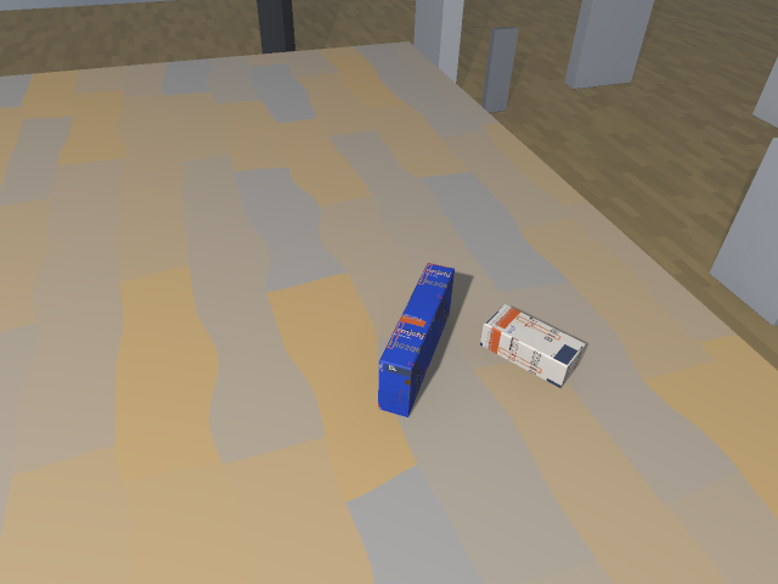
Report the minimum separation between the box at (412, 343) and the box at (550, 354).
0.025 m.
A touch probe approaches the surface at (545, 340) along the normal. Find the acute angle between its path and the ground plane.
90°.
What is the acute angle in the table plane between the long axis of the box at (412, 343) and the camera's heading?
18°.
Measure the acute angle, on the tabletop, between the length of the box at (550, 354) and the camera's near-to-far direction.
52°.
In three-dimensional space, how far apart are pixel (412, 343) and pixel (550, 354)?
0.082 m.
